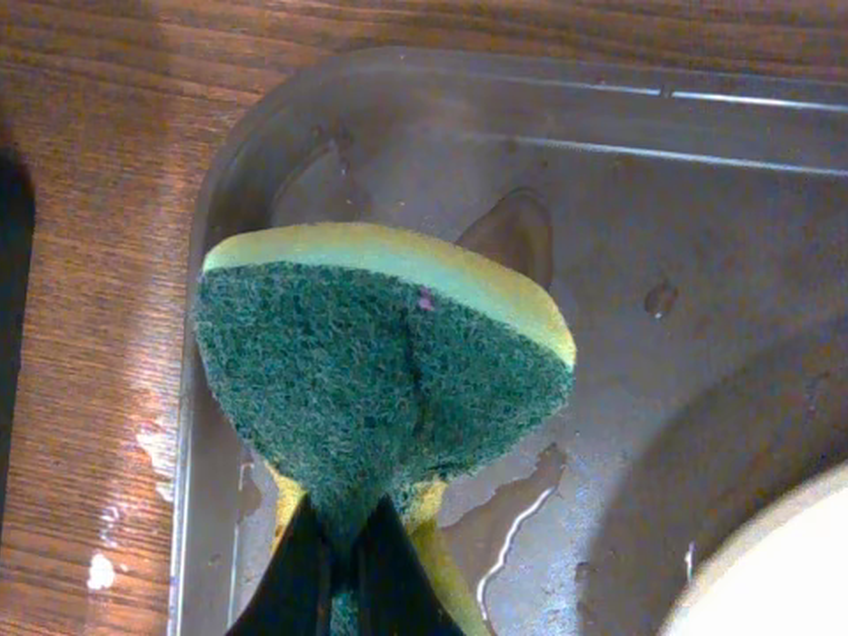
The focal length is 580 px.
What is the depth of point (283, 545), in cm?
7.4
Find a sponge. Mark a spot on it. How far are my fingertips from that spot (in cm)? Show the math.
Where the fingertips would meet: pixel (345, 522), depth ≈ 9.5 cm
Sponge: pixel (387, 347), depth ≈ 7.7 cm
Forward = object depth − fingertip depth = 7.7 − 9.5 = -1.8 cm
Right of the fingertips ≈ 0.6 cm
Down from the fingertips ≈ -3.0 cm
Total distance = √(forward² + right² + down²) = √((-1.8)² + 0.6² + (-3.0)²) = 3.5 cm
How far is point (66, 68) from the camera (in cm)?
15.7
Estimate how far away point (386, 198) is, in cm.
14.7
